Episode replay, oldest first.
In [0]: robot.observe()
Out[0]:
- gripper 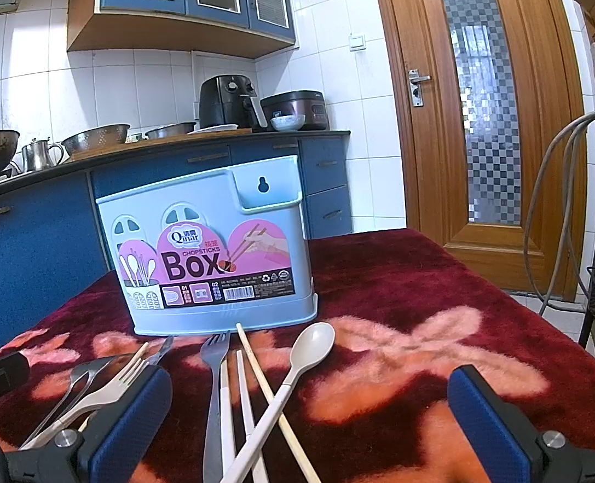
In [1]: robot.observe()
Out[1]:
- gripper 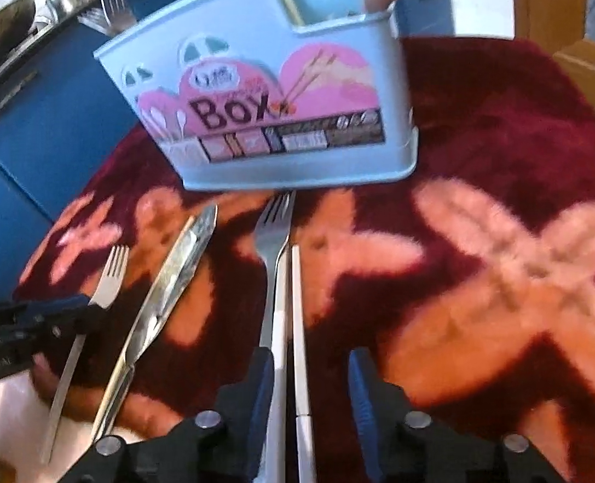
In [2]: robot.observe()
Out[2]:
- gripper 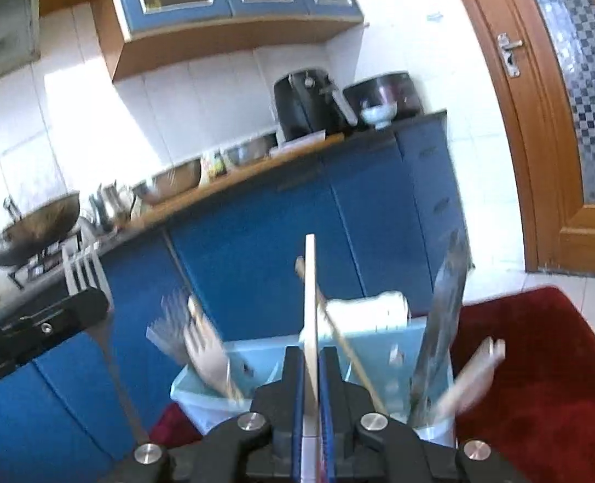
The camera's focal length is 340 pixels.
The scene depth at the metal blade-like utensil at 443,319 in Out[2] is 0.166 metres.
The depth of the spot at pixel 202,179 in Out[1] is 0.256 metres.
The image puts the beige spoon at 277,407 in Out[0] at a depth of 0.159 metres.
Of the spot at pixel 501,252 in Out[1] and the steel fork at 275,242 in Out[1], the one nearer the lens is the spot at pixel 501,252 in Out[1].
